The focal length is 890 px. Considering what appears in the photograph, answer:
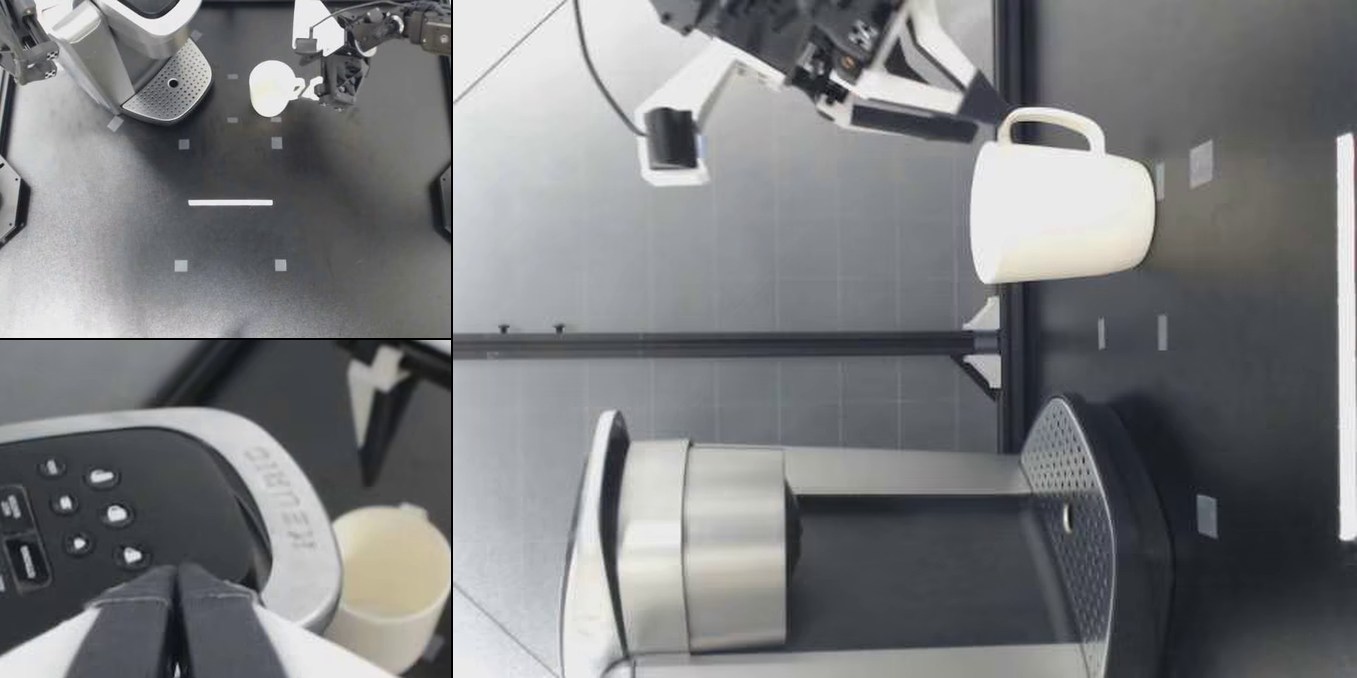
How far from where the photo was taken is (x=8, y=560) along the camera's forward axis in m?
0.244

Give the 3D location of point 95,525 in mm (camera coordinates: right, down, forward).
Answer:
(-37, 5, 256)

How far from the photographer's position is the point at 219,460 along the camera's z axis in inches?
11.19

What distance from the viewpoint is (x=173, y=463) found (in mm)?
275

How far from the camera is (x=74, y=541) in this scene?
0.821 feet

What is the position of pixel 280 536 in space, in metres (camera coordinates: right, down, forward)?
(0.016, 0.008, 0.266)

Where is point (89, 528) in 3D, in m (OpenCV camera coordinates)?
(-0.039, 0.005, 0.254)

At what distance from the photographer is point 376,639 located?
47.3cm

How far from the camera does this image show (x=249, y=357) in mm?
669

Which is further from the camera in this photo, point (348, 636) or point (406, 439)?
point (406, 439)

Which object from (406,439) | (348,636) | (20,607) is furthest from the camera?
(406,439)

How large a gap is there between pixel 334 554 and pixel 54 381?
13.56 inches

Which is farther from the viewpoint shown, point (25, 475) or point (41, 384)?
point (41, 384)

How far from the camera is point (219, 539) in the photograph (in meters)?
0.258

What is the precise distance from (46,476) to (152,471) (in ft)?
0.105

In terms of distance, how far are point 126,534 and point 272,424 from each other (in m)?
0.384

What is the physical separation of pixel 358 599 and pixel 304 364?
0.681 feet

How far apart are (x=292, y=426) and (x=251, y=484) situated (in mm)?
352

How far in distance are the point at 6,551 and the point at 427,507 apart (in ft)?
1.255

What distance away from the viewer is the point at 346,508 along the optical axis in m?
0.582

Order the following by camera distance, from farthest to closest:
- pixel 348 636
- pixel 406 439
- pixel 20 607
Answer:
pixel 406 439 > pixel 348 636 > pixel 20 607

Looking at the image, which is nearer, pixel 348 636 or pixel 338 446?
pixel 348 636

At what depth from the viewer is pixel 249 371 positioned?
660 mm
